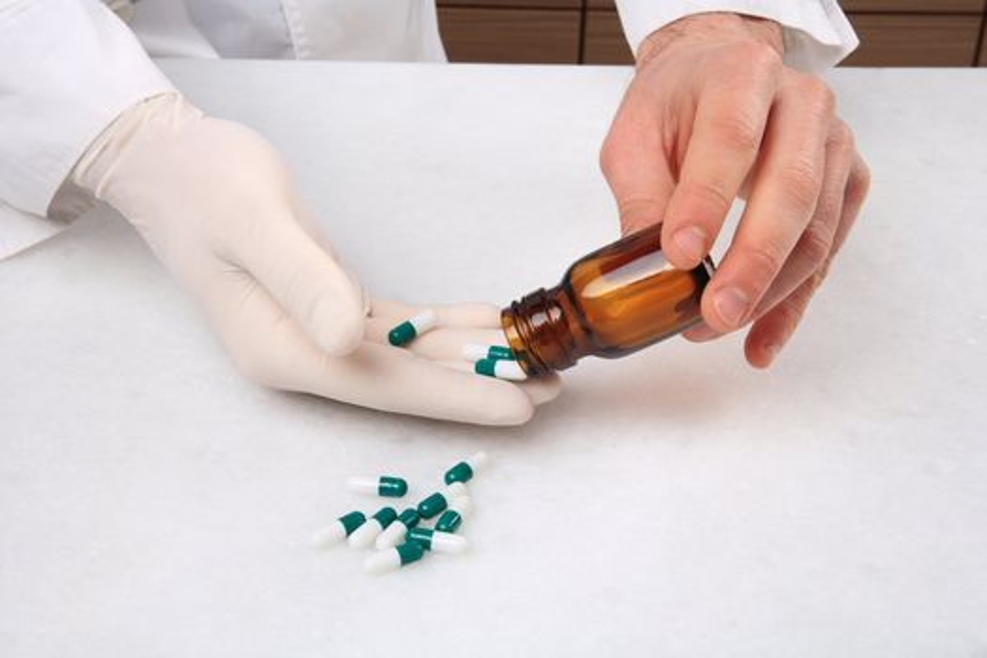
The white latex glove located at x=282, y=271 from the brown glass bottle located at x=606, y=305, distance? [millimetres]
114 millimeters

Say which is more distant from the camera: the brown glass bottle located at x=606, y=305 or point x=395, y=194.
point x=395, y=194

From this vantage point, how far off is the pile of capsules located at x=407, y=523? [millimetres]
563 millimeters

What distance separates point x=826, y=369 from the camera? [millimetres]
637 millimeters

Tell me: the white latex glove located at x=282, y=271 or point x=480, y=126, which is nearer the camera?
the white latex glove located at x=282, y=271

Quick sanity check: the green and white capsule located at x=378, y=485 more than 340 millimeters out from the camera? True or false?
true

